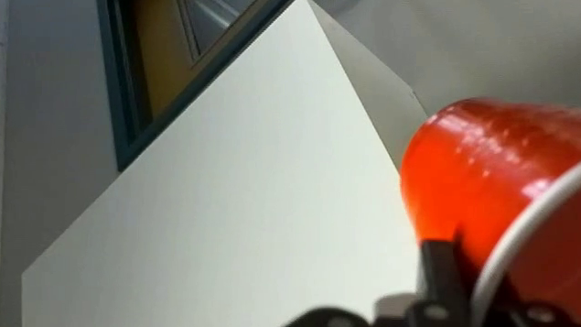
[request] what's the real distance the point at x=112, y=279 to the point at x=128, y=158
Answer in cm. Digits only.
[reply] 56
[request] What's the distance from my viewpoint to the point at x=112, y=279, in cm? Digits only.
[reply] 96
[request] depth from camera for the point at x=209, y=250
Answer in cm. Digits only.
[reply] 84
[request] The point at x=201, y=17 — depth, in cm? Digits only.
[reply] 176
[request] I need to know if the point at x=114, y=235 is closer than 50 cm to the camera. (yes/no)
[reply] No.
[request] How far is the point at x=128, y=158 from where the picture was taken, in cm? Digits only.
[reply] 148
